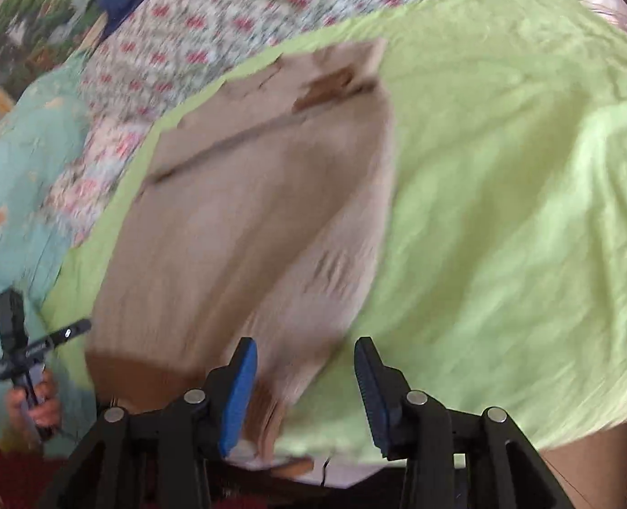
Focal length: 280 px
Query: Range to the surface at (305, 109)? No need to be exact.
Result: ~31 cm
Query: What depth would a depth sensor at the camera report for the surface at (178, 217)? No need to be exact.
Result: ~31 cm
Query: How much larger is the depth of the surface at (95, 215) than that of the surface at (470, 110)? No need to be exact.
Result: ~43 cm
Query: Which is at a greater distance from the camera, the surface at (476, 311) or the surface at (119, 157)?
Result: The surface at (119, 157)
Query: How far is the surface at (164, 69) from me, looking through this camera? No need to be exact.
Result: ~54 cm
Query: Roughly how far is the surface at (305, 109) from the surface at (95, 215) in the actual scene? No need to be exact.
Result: ~68 cm
